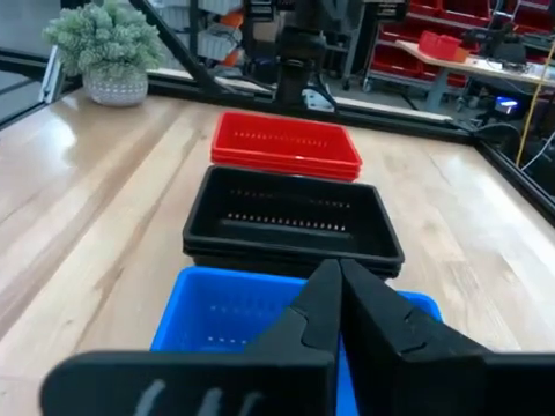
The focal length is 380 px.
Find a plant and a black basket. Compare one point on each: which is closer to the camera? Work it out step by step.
Plant: pixel (103, 35), depth ≈ 50.0 cm
Black basket: pixel (267, 217), depth ≈ 35.9 cm
Comparison: 35.9 < 50.0
Closer to the camera: black basket
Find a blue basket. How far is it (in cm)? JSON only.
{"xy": [226, 302], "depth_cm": 22.6}
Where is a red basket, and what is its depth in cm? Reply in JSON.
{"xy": [293, 146], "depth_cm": 46.4}
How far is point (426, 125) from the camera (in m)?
0.715
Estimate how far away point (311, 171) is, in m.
0.365
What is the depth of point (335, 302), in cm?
7.7
